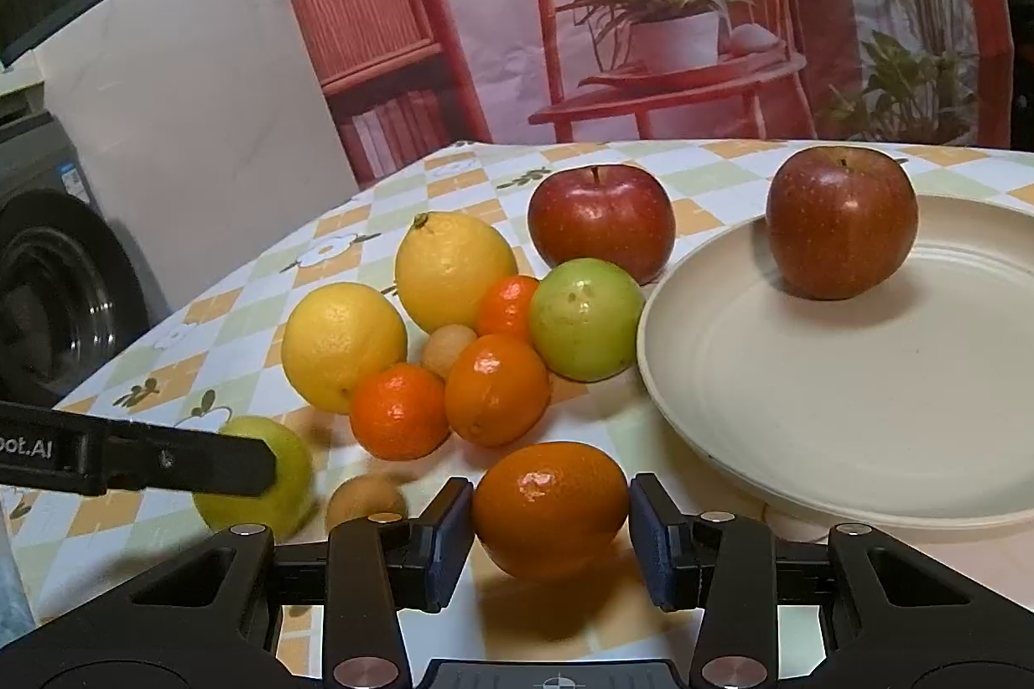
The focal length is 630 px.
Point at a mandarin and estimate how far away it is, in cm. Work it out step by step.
Location: (552, 508)
Endpoints: (544, 442), (557, 579)
Span in the image = sqrt((557 - 544)^2 + (579 - 442)^2) = 138 px
Physical span ≈ 3.2 cm
Depth = focal length * physical span / span in the image = 630 * 3.2 / 138 = 14.6 cm
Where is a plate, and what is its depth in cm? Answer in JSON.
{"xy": [958, 470], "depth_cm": 15.3}
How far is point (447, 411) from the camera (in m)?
0.220
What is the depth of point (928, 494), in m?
0.150
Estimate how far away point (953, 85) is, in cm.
91.8
